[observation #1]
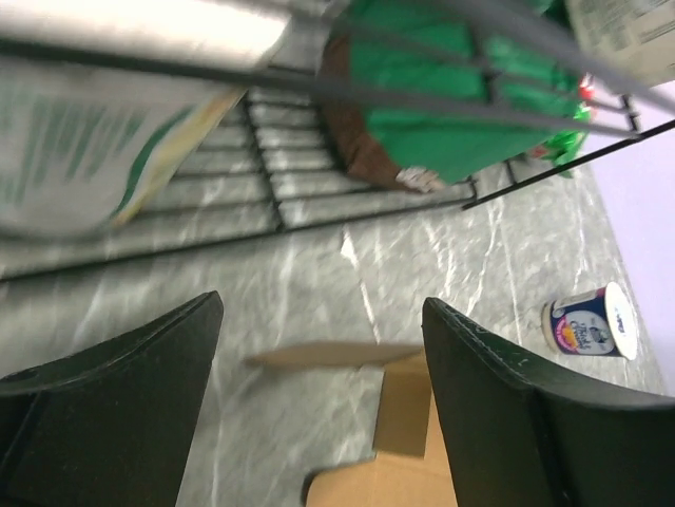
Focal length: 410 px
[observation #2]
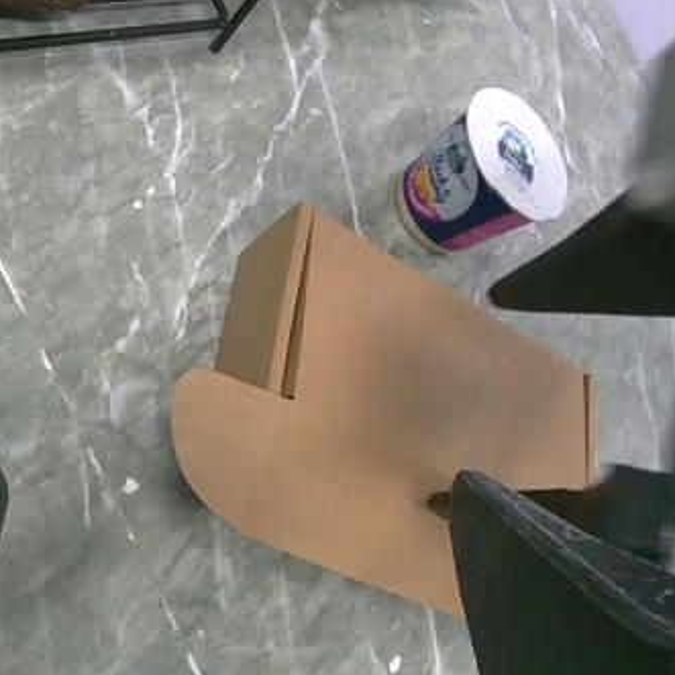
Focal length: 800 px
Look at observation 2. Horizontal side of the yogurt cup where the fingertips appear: left
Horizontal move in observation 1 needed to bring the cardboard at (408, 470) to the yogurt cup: right.
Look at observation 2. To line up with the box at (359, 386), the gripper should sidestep right.
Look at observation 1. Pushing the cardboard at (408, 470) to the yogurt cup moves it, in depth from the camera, farther
